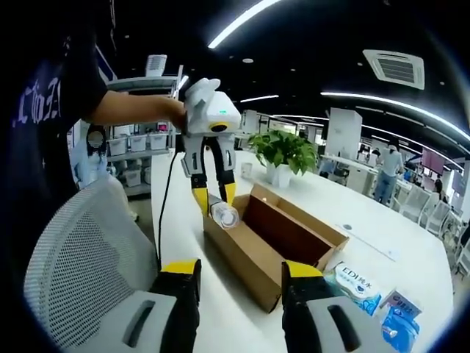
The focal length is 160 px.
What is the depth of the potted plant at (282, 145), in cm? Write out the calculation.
True size ≈ 24.2 cm
Edge pixels: (274, 130), (297, 173)
Apparent size = √((297 − 274)² + (173 − 130)²) = 49 px
Depth = focal length × true size ÷ apparent size = 160 × 24.2 ÷ 49 = 79.0 cm
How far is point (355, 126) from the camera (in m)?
3.93
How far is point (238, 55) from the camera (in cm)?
241.9
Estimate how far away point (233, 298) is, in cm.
23.2
